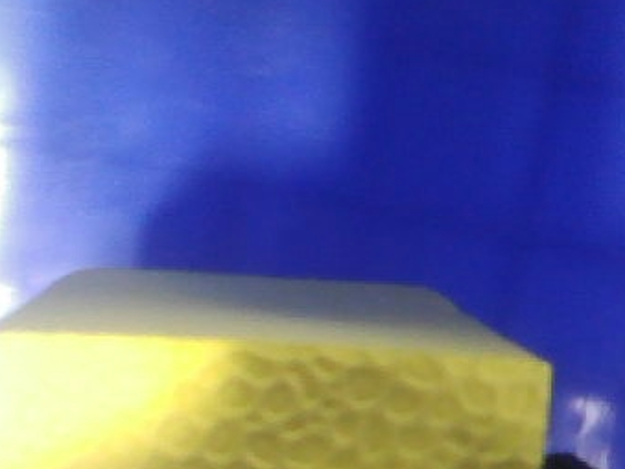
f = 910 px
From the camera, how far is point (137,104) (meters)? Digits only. 0.169
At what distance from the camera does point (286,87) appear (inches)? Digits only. 6.8
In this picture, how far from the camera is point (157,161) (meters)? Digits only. 0.168
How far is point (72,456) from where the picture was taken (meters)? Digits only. 0.084
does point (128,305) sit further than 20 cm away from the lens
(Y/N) N
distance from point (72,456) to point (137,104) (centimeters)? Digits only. 9.7
